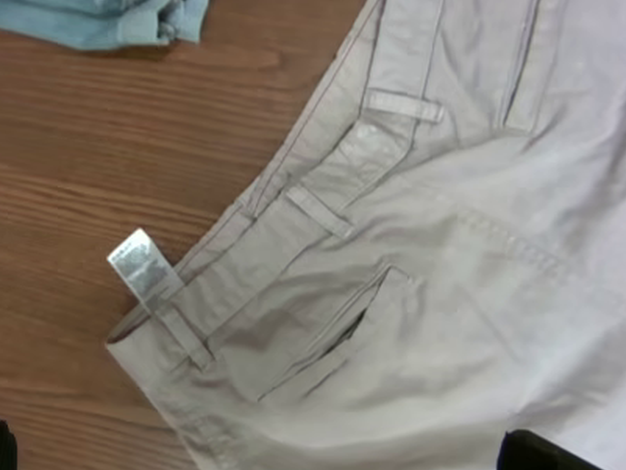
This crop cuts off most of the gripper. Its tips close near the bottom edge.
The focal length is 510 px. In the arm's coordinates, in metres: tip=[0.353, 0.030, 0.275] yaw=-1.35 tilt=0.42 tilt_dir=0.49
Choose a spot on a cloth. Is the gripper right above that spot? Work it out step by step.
Cloth: pixel (470, 277)
Going straight down, the gripper lands at: (303, 298)
Gap right in the image: about 0.119 m
Gap up in the image: about 0.017 m
Image right, in the arm's axes = (cos(yaw), sin(yaw)) = (cos(-1.35), sin(-1.35)) = (0.219, -0.976)
Image up, in the arm's axes = (-sin(yaw), cos(yaw)) = (0.976, 0.219)
Move = gap right * image right + gap up * image up = 0.119 * (0.219, -0.976) + 0.017 * (0.976, 0.219) = (0.043, -0.112) m
Target = tip + move = (0.353, 0.030) + (0.043, -0.112) = (0.396, -0.082) m
Length of the move = sqrt(0.043^2 + (-0.112)^2) = 0.120 m
Lined up (within 0.02 m)? 0.120 >= 0.02, so no
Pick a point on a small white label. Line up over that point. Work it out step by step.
Small white label: pixel (141, 266)
Going straight down, the gripper lands at: (303, 298)
Gap right in the image: about -0.124 m
Gap up in the image: about 0.021 m
Image right, in the arm's axes = (cos(yaw), sin(yaw)) = (cos(-1.35), sin(-1.35)) = (0.219, -0.976)
Image up, in the arm's axes = (-sin(yaw), cos(yaw)) = (0.976, 0.219)
Move = gap right * image right + gap up * image up = -0.124 * (0.219, -0.976) + 0.021 * (0.976, 0.219) = (-0.007, 0.126) m
Target = tip + move = (0.353, 0.030) + (-0.007, 0.126) = (0.346, 0.156) m
Length of the move = sqrt((-0.007)^2 + 0.126^2) = 0.126 m
Already lined up (within 0.02 m)? 0.126 >= 0.02, so no
